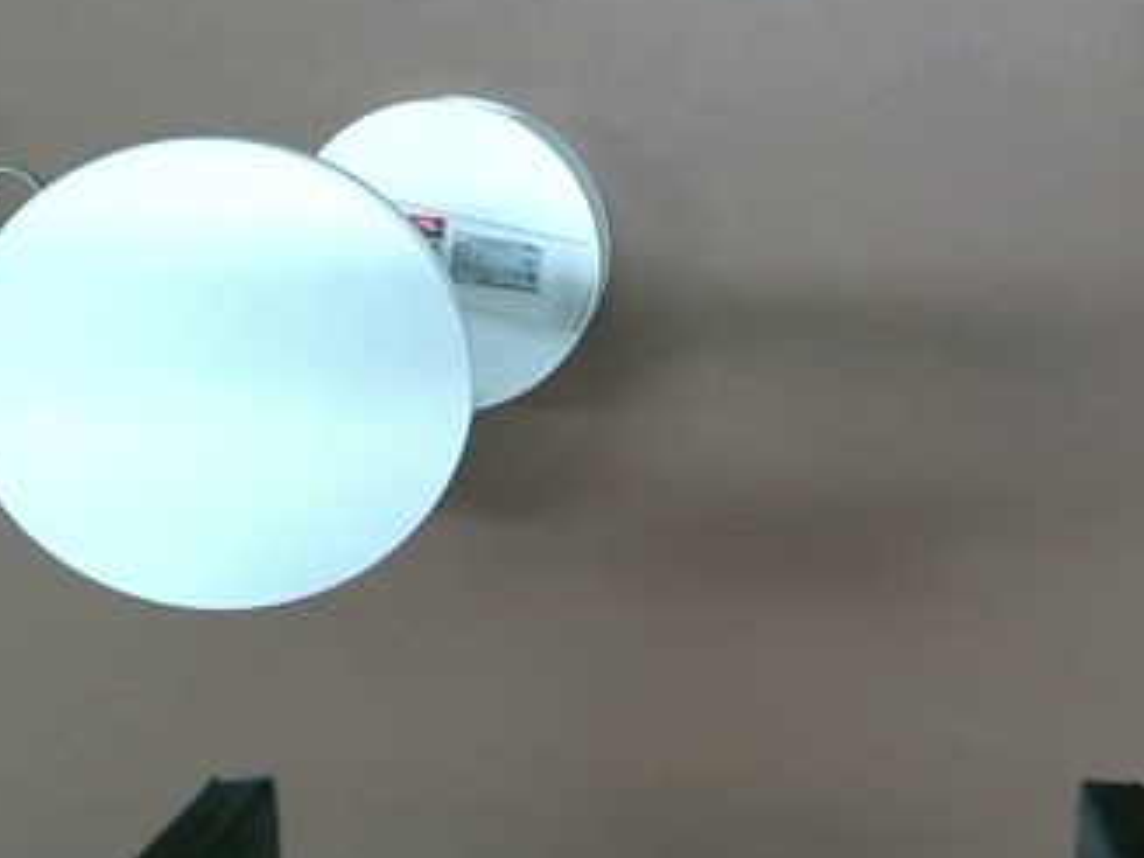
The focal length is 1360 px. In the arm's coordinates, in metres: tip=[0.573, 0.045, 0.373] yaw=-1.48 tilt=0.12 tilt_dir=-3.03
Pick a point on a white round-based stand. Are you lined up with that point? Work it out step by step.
White round-based stand: pixel (512, 211)
Where the gripper would land: (738, 256)
Error right in the picture ≈ -0.083 m
Error up in the picture ≈ 0.025 m
Picture right, in the arm's axes = (cos(yaw), sin(yaw)) = (cos(-1.48), sin(-1.48)) = (0.091, -0.996)
Picture up, in the arm's axes = (-sin(yaw), cos(yaw)) = (0.996, 0.091)
Move = error right × picture right + error up × picture up = -0.083 × (0.091, -0.996) + 0.025 × (0.996, 0.091) = (0.017, 0.085) m
Goal = tip + move = (0.573, 0.045) + (0.017, 0.085) = (0.590, 0.130) m
Distance to move = √(0.017² + 0.085²) = 0.087 m
Lined up (within 0.02 m)? 0.087 ≥ 0.02, so no
